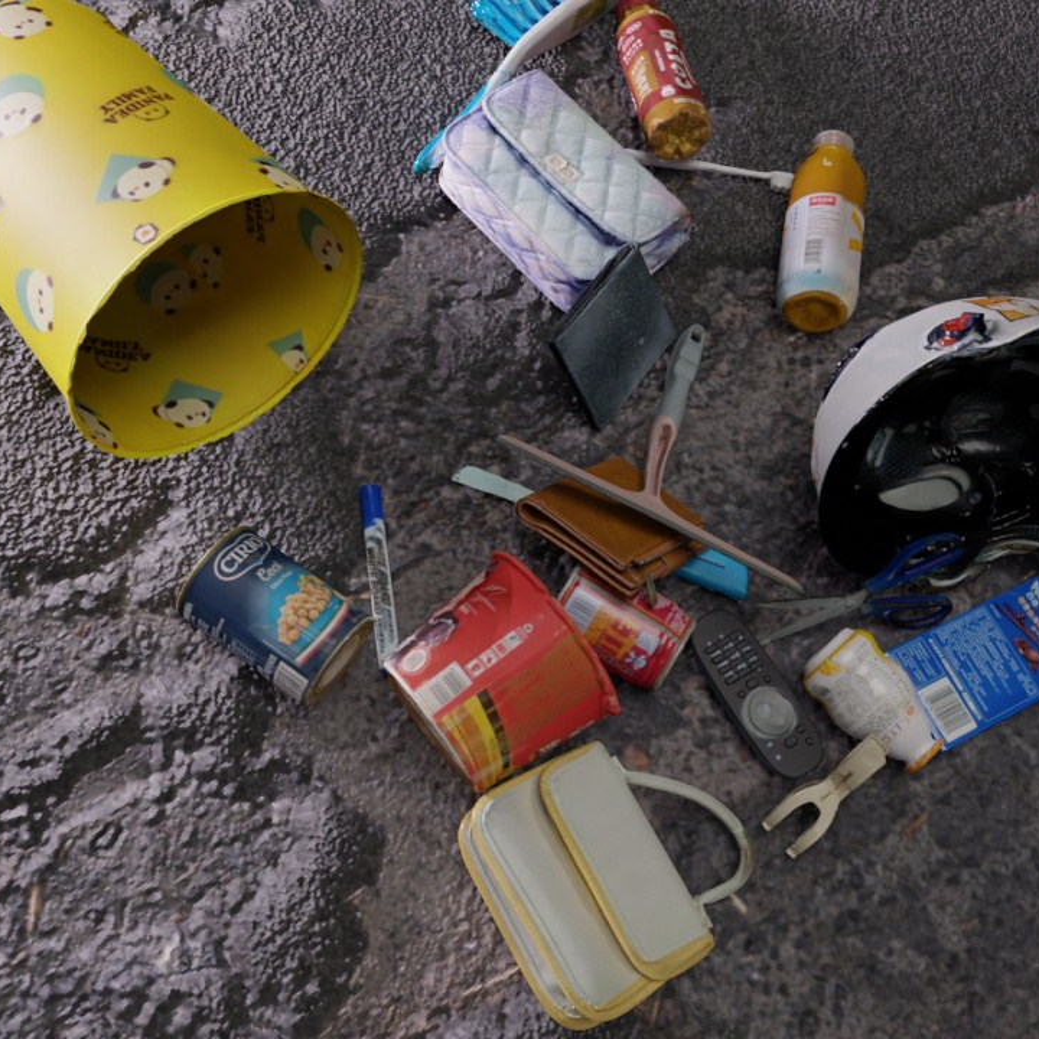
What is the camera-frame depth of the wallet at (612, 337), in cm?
103.7
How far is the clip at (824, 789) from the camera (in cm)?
91.8
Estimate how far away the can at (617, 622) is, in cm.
94.4
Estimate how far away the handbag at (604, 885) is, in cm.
87.9
